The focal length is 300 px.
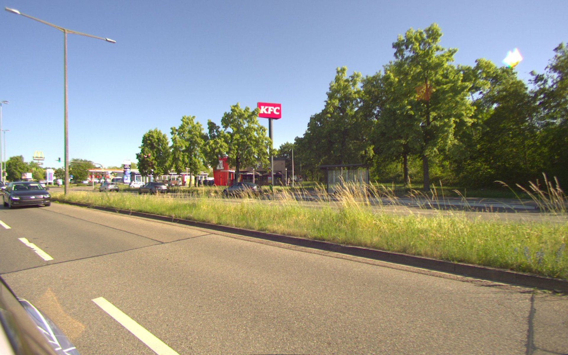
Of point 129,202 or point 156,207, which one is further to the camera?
point 129,202

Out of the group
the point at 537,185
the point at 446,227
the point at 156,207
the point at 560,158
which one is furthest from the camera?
the point at 560,158

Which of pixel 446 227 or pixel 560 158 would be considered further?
pixel 560 158

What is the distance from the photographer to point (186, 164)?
157 feet

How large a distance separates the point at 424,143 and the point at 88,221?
23287 mm

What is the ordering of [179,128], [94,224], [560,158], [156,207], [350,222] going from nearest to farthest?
1. [350,222]
2. [94,224]
3. [156,207]
4. [560,158]
5. [179,128]

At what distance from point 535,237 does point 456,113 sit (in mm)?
18041

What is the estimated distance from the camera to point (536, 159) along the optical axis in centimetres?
2263

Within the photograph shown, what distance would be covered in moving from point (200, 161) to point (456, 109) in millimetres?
36828

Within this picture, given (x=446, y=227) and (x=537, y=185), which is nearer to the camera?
(x=446, y=227)

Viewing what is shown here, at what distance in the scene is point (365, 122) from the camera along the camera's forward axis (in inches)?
1120

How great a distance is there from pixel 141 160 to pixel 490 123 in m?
55.6

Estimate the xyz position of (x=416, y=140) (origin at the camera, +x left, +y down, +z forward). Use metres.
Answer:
(-9.83, -2.55, 21.20)

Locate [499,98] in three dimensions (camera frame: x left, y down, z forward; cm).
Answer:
(-1831, -631, 2453)

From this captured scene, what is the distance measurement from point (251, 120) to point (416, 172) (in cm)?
2264

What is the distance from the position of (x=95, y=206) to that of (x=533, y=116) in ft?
99.4

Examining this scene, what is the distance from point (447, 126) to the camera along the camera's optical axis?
1952 centimetres

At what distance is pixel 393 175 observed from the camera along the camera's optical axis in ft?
159

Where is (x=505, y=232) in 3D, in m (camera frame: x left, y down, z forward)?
(-4.02, 0.98, 5.27)

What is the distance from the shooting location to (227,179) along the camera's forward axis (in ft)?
201

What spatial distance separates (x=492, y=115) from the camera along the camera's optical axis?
28.4 metres

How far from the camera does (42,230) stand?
28.9 feet

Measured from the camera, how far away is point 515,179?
24.3m
